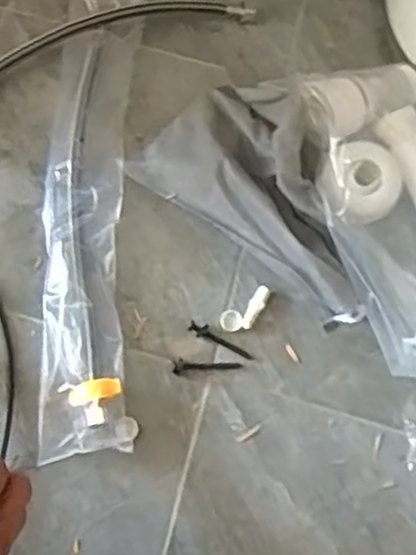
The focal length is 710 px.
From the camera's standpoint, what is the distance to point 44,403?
0.59m

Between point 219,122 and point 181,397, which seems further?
point 219,122

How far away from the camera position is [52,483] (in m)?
0.58

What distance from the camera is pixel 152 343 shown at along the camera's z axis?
0.62 metres

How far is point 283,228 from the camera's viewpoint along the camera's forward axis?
2.027ft

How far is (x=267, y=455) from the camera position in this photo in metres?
0.61

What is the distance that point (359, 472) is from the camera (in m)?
0.61

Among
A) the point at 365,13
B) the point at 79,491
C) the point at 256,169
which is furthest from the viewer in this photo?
the point at 365,13

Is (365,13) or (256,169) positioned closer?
(256,169)

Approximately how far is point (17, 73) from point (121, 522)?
1.363ft

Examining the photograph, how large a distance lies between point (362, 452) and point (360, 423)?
22mm

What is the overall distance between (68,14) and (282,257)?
0.33 meters

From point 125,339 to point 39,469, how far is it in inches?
4.90

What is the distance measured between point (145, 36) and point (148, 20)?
17 mm

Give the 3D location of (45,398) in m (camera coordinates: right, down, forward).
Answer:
(-0.134, 0.098, 0.592)

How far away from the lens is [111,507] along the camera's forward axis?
0.58 meters

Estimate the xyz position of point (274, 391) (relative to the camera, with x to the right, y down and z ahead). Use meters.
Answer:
(0.054, 0.094, 0.624)

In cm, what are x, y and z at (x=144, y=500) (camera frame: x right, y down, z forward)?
(-5.2, 17.4, 58.7)

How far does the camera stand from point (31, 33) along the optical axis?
688 mm

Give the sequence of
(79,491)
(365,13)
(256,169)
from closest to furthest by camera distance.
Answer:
(79,491), (256,169), (365,13)

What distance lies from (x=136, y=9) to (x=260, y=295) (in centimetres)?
31.0

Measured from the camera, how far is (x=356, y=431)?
24.50 inches
